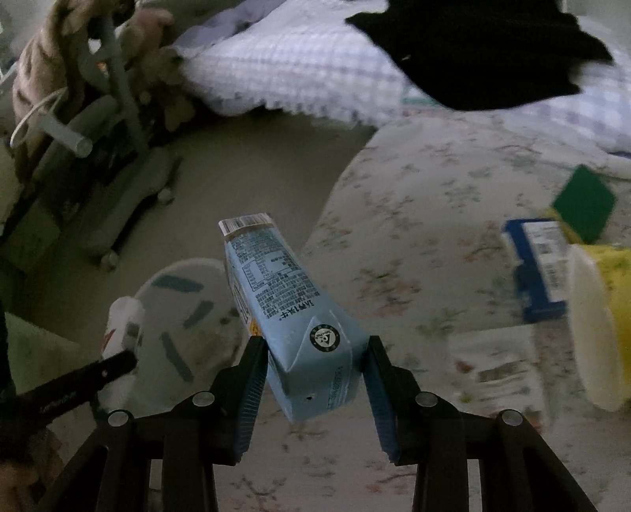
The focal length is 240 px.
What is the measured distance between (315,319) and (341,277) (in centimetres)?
11.2

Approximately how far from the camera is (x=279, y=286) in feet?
0.402

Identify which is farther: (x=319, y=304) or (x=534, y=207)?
(x=534, y=207)

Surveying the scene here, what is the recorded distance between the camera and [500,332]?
5.88 inches

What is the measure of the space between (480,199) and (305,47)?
42.9 cm

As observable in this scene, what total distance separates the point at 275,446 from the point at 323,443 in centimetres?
3.7

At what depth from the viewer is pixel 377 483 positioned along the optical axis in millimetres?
130

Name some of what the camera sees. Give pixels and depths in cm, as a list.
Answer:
- blue carton (292, 315): 11.1 cm
- floral rug (414, 221): 21.7 cm

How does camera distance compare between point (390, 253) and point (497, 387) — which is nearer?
point (497, 387)

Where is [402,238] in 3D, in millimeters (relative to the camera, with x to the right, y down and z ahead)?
(76, -20, 214)

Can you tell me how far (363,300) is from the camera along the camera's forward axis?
0.661 feet

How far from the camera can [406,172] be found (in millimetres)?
246

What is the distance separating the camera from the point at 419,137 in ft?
0.839

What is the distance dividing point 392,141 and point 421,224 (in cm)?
11.6

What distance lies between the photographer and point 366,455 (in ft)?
0.475

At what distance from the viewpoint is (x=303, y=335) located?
10.4 cm

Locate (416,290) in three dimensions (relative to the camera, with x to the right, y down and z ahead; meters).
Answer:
(0.079, 0.021, 0.190)

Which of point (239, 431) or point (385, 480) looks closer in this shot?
point (239, 431)
